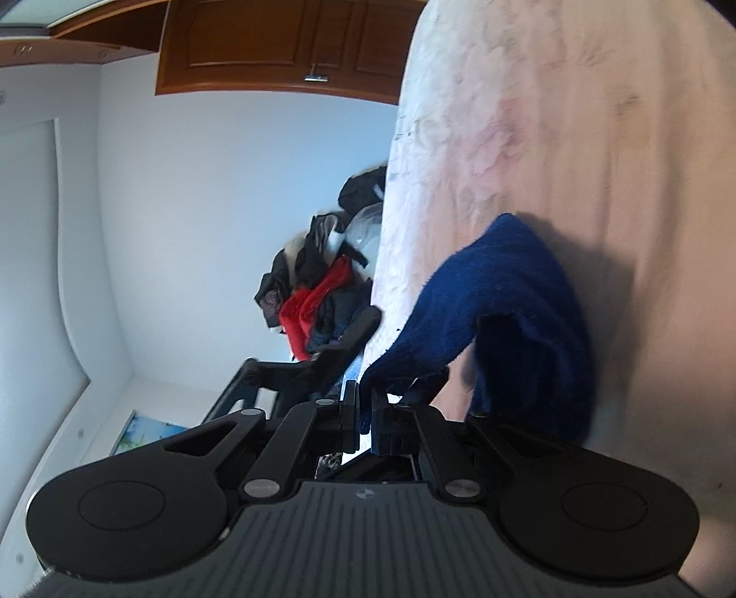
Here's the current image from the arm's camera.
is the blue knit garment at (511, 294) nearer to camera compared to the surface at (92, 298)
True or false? True.
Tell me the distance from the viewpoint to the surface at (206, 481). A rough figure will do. 6 centimetres.
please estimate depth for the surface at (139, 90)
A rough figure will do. 166 centimetres.
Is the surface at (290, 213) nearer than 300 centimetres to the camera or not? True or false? True.
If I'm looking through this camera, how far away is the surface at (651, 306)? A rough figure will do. 7 centimetres.
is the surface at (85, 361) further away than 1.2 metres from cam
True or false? True.
